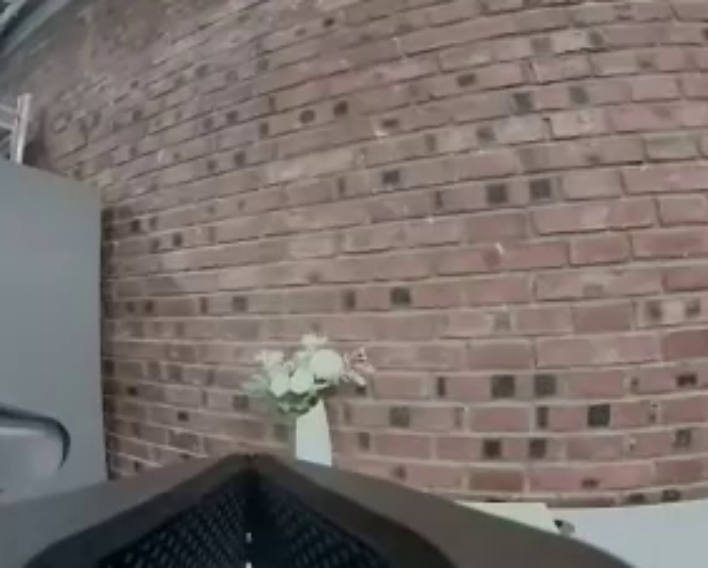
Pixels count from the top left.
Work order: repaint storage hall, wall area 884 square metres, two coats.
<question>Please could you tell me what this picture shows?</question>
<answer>The picture shows a white vase of pale flowers in front of a brick wall, with a dark mesh object in the foreground and a grey panel to the left.</answer>
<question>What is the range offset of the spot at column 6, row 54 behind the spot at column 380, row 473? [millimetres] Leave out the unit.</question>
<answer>521</answer>
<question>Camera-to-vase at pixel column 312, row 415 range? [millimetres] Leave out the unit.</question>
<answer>728</answer>
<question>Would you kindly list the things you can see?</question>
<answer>Brick wall, vase, flowers, grey panel, dark mesh object, pale surface</answer>
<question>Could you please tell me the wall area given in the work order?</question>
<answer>The wall area given is 884 square metres.</answer>
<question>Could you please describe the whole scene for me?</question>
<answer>A red brick wall with scattered dark bricks fills most of the view, and a white vase of pale flowers stands in front of it. A plain grey panel is on the left, and a pale surface shows at the lower right. A dark object with a black mesh pattern rises from the bottom edge.</answer>
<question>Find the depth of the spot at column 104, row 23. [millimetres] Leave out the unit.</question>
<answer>1036</answer>
